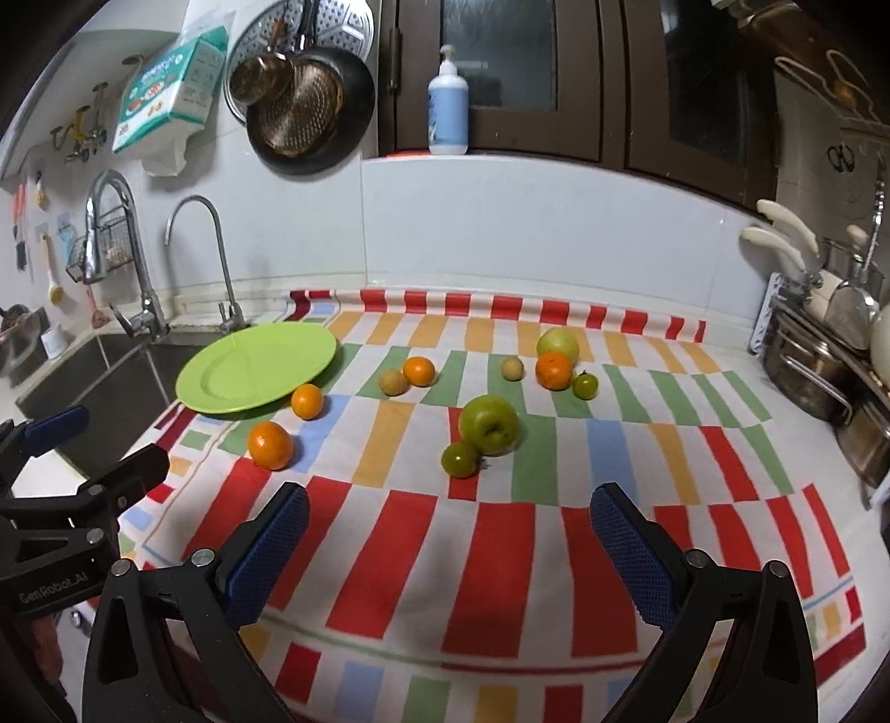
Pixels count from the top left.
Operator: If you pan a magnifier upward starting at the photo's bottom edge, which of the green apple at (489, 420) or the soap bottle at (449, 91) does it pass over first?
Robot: the green apple
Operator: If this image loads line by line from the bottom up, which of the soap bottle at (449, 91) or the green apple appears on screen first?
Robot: the green apple
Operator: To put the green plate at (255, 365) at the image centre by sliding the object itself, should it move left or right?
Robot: right
